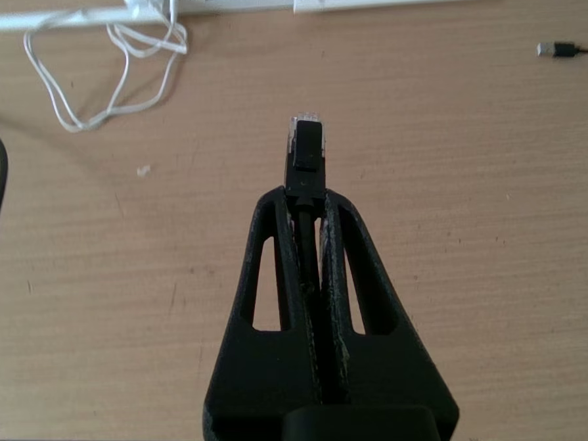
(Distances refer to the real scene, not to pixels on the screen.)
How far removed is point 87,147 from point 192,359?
193mm

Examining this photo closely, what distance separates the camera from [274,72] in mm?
375

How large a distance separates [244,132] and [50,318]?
20.2cm

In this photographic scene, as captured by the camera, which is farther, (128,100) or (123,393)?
(128,100)

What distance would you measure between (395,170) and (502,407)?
0.18 meters

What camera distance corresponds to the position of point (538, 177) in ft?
1.14

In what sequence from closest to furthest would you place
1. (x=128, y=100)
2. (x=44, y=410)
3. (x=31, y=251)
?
1. (x=44, y=410)
2. (x=31, y=251)
3. (x=128, y=100)

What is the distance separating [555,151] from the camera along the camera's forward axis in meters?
0.35

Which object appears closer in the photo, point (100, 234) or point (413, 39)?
point (100, 234)

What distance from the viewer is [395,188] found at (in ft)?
1.11

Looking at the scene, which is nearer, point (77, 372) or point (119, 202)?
point (77, 372)

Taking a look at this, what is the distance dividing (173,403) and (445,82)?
33.2 centimetres

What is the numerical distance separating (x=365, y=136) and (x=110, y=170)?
20.8 cm

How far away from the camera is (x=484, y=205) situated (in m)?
0.34

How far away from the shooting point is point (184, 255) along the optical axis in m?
0.31

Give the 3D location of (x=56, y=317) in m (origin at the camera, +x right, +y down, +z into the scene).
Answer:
(-0.168, 0.068, 0.293)

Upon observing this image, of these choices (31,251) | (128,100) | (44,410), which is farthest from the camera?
(128,100)

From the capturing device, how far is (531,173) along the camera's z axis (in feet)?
1.14

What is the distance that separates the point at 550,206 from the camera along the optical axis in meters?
0.34

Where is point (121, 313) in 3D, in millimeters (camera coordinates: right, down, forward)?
(-122, 65, 296)

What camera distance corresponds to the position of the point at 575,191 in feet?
1.12

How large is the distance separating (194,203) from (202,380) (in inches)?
5.11

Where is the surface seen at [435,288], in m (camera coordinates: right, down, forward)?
(0.099, 0.048, 0.311)
